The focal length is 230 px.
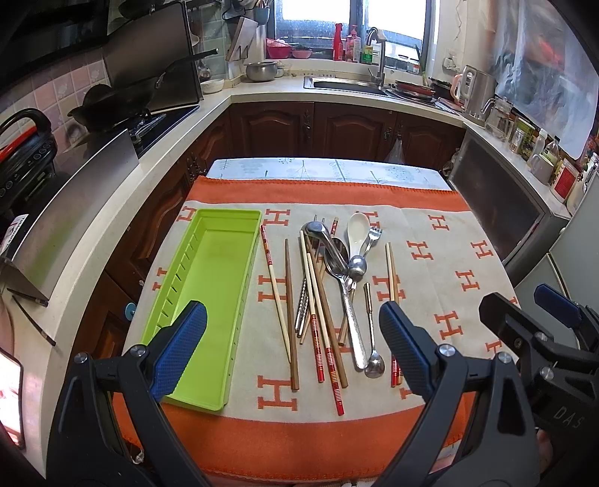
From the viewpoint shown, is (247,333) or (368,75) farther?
(368,75)

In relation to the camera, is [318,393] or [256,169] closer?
[318,393]

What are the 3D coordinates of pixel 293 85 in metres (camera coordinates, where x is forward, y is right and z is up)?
(0.920, -0.002, 0.708)

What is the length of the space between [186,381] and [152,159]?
1.462 ft

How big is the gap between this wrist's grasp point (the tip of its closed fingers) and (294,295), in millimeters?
200

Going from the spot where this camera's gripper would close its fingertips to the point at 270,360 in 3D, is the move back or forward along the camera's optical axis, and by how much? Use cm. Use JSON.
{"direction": "forward", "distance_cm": 12.7}

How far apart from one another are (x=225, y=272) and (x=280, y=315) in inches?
4.43

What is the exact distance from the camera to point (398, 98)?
0.864 meters

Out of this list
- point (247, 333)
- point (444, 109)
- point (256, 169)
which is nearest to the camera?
point (247, 333)

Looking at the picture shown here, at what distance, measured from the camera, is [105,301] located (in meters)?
0.285

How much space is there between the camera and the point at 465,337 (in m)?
0.259

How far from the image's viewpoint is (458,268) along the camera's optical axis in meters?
0.352

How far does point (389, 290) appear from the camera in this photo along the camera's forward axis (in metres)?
0.327

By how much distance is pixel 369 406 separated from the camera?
0.695ft

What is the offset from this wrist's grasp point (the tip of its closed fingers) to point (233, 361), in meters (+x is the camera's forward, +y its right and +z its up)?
(0.116, -0.074, -0.120)

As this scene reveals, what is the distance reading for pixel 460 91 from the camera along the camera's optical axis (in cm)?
79.6

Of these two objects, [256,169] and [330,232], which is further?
[256,169]

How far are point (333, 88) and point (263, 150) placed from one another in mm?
448

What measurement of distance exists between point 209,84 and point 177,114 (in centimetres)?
32.6

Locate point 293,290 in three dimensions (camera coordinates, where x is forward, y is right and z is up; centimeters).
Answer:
(33.0, 0.0, -8.0)

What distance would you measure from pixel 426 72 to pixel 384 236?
1514 millimetres

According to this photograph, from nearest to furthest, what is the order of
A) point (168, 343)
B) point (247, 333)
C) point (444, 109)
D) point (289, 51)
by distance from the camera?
1. point (168, 343)
2. point (247, 333)
3. point (444, 109)
4. point (289, 51)

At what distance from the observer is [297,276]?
34.8 centimetres

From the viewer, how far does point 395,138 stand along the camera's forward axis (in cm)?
91.9

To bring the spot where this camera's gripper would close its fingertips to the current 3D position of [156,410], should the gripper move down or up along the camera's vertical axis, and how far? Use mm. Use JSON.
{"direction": "down", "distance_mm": 16}

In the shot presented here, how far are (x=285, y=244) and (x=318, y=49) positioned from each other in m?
1.406

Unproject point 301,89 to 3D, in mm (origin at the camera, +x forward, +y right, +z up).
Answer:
(853, 34, 633)
